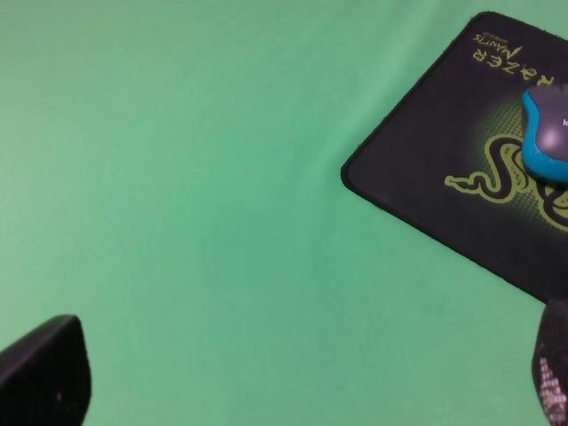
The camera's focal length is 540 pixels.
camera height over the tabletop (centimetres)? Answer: About 35.0 cm.
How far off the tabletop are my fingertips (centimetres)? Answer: About 22.9 cm.
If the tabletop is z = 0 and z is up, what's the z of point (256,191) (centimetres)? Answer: About 0.0 cm.
